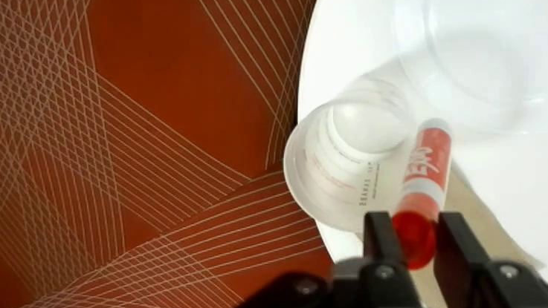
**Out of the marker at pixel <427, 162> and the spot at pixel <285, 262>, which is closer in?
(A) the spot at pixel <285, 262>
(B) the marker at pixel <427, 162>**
(B)

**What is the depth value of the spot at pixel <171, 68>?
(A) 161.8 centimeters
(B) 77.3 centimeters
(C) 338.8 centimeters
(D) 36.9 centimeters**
(B)

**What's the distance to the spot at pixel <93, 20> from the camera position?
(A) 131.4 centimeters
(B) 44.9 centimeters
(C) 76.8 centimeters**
(C)

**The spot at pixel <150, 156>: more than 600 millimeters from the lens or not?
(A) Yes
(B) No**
(A)

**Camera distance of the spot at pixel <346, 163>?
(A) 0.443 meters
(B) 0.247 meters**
(A)

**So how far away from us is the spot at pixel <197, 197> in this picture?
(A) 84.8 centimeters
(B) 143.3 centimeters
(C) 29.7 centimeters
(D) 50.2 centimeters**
(A)

